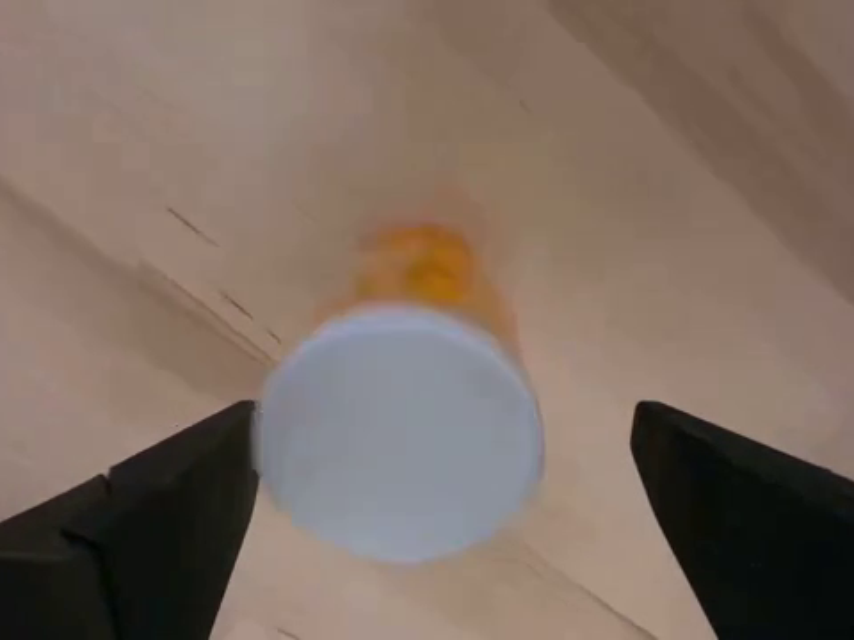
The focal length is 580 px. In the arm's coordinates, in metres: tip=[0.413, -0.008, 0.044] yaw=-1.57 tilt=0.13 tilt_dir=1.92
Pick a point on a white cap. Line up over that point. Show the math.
White cap: pixel (399, 434)
Where the gripper would land: (457, 422)
Error right in the image: about -0.009 m
Error up in the image: about 0.010 m (as if seen from straight overhead; perspective puts the point's pixel below the landing spot)
Image right, in the arm's axes = (cos(yaw), sin(yaw)) = (cos(-1.57), sin(-1.57)) = (0.001, -1.000)
Image up, in the arm's axes = (-sin(yaw), cos(yaw)) = (1.000, 0.001)
Move = error right * image right + error up * image up = -0.009 * (0.001, -1.000) + 0.010 * (1.000, 0.001) = (0.010, 0.009) m
Target = tip + move = (0.413, -0.008) + (0.010, 0.009) = (0.423, 0.001) m
Length of the move = sqrt(0.010^2 + 0.009^2) = 0.013 m
Lined up before moving (within 0.02 m)? 0.013 < 0.02, so yes
